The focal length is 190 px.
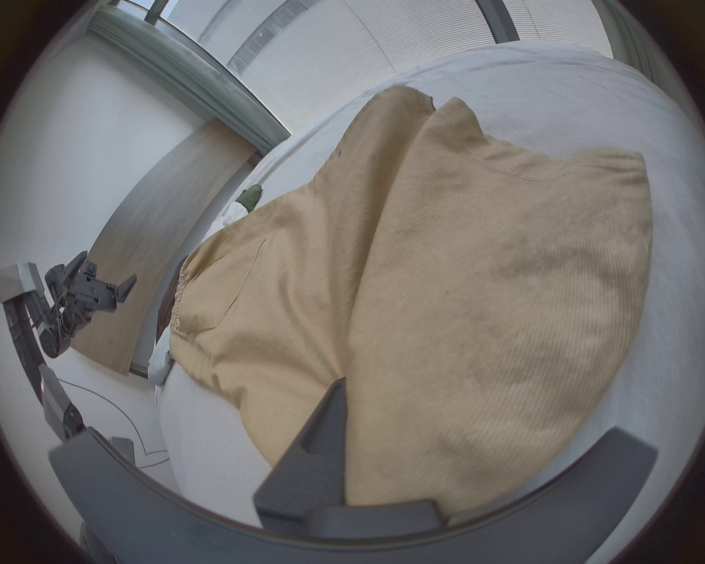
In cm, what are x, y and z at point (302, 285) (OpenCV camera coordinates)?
(-3.3, 0.2, 12.4)

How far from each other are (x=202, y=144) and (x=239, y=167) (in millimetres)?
279

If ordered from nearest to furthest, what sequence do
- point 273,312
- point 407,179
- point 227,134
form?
1. point 407,179
2. point 273,312
3. point 227,134

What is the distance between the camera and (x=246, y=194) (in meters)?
0.400

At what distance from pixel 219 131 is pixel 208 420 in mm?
1505

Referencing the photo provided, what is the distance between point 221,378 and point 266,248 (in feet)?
0.395

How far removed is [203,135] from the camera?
2.591ft

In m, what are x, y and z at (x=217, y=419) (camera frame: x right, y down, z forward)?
(-0.130, 0.133, 0.136)

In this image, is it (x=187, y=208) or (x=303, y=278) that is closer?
(x=303, y=278)

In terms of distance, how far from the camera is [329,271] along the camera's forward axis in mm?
115

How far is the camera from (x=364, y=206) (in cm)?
10.0

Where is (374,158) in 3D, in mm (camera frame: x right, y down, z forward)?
(14, -75, 103)

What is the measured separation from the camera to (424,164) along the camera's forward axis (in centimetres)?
8.8

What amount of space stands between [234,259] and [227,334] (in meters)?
0.101

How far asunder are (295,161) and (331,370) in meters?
0.463

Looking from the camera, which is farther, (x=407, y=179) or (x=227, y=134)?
(x=227, y=134)

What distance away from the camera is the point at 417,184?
0.086m

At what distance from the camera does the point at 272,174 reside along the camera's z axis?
1.604 feet

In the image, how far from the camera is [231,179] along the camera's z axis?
3.253ft

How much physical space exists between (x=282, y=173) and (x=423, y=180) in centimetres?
42.6

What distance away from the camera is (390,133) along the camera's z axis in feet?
0.334

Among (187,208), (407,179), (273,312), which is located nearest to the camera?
(407,179)

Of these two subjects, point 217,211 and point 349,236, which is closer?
point 349,236
